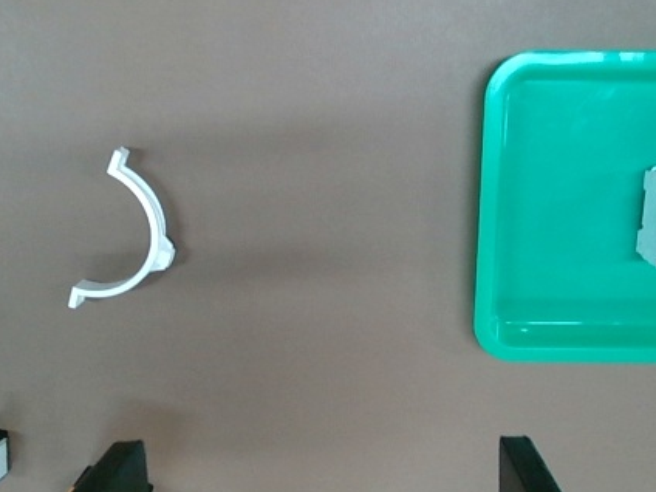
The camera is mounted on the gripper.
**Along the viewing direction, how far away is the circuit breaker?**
No circuit breaker in view, so I can't say.

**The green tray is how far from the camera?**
53.6 centimeters

